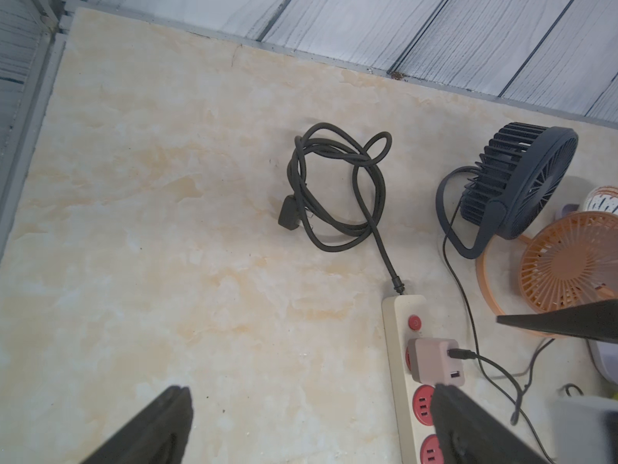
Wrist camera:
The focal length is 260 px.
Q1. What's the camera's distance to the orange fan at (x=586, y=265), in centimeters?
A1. 29.0cm.

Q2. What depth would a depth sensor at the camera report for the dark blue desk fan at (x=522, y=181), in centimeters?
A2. 27.8cm.

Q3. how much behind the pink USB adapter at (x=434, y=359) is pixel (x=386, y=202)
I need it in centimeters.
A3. 11.9cm.

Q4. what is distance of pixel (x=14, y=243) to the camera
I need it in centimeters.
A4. 24.3cm.

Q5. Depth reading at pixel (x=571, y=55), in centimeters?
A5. 43.8cm.

